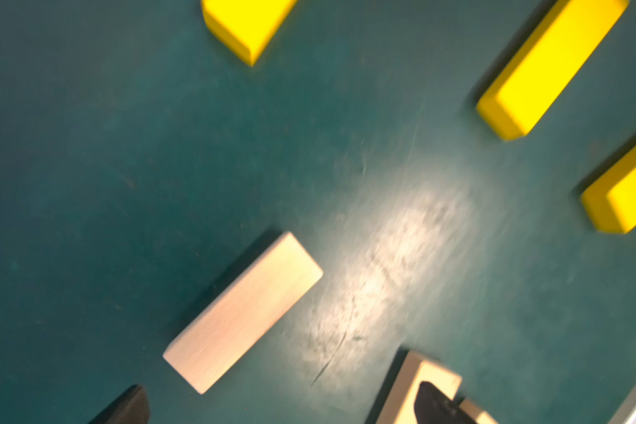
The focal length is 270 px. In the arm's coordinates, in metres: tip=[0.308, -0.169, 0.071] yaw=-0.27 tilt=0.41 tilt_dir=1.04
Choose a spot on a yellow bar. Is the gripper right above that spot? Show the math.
Yellow bar: pixel (249, 1)
Spot straight below the gripper: (272, 316)
Gap right in the image ≈ -0.010 m
Gap up in the image ≈ 0.145 m
Image right, in the arm's axes = (cos(yaw), sin(yaw)) = (cos(-0.27), sin(-0.27)) = (0.964, -0.267)
Image up, in the arm's axes = (-sin(yaw), cos(yaw)) = (0.267, 0.964)
Move = gap right * image right + gap up * image up = -0.010 * (0.964, -0.267) + 0.145 * (0.267, 0.964) = (0.029, 0.142) m
Target = tip + move = (0.308, -0.169) + (0.029, 0.142) = (0.337, -0.027) m
Distance to move = sqrt(0.029^2 + 0.142^2) = 0.145 m
Lined up (within 0.02 m)? 0.145 >= 0.02, so no
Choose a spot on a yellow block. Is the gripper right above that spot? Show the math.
Yellow block: pixel (560, 45)
Spot straight below the gripper: (272, 316)
Gap right in the image ≈ 0.161 m
Gap up in the image ≈ 0.138 m
Image right, in the arm's axes = (cos(yaw), sin(yaw)) = (cos(-0.27), sin(-0.27)) = (0.964, -0.267)
Image up, in the arm's axes = (-sin(yaw), cos(yaw)) = (0.267, 0.964)
Move = gap right * image right + gap up * image up = 0.161 * (0.964, -0.267) + 0.138 * (0.267, 0.964) = (0.192, 0.090) m
Target = tip + move = (0.308, -0.169) + (0.192, 0.090) = (0.500, -0.079) m
Distance to move = sqrt(0.192^2 + 0.090^2) = 0.212 m
Lined up (within 0.02 m)? 0.212 >= 0.02, so no
